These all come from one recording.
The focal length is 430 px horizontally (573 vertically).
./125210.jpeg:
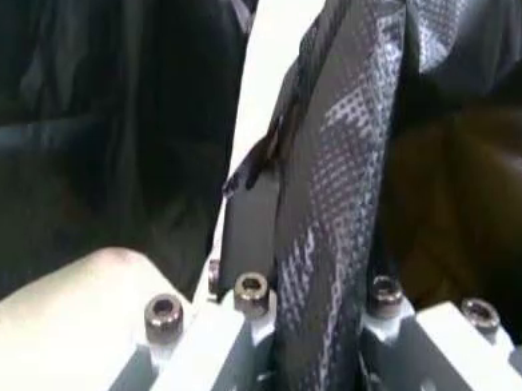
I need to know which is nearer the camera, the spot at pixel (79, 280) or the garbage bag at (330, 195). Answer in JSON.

{"estimate": "garbage bag at (330, 195)"}

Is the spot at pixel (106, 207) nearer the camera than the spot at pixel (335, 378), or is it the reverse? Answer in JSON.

{"estimate": "spot at pixel (335, 378)"}

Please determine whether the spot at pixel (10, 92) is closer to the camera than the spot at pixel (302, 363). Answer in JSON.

{"estimate": false}

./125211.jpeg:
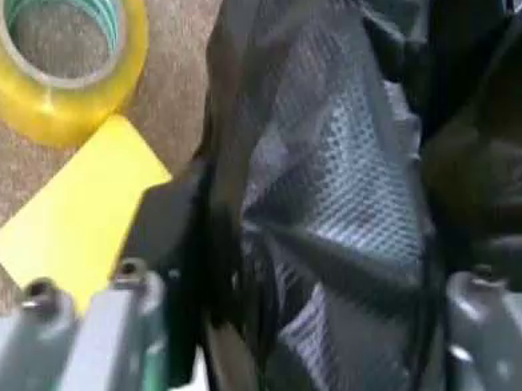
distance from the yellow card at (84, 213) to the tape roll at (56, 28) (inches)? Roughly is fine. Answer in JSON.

{"estimate_in": 5}

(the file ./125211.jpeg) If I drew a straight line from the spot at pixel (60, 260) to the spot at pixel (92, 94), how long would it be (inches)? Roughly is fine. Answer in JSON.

{"estimate_in": 4}

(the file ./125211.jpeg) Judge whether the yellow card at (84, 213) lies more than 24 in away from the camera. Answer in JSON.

{"estimate": false}

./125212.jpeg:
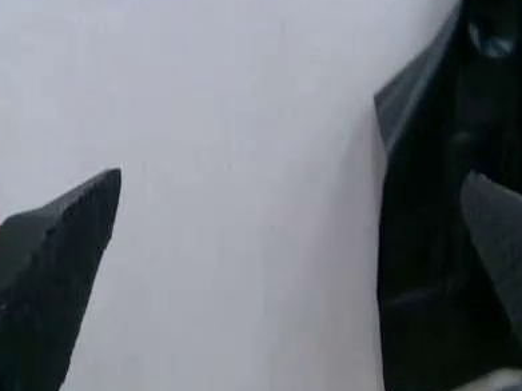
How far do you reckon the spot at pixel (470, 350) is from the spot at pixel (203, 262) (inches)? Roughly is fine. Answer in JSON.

{"estimate_in": 13}

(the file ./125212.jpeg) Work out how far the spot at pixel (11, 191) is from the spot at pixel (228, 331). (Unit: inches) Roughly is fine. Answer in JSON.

{"estimate_in": 12}

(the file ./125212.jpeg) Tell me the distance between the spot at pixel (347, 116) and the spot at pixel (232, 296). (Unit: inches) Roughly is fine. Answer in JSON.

{"estimate_in": 9}

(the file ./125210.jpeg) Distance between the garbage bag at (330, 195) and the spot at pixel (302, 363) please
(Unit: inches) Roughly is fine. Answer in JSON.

{"estimate_in": 1}

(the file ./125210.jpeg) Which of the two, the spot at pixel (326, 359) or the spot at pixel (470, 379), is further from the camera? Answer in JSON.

{"estimate": "spot at pixel (326, 359)"}

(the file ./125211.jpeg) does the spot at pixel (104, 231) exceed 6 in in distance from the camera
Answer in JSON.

{"estimate": true}

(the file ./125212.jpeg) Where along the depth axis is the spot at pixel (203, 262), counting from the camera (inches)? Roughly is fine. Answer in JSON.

{"estimate_in": 21}

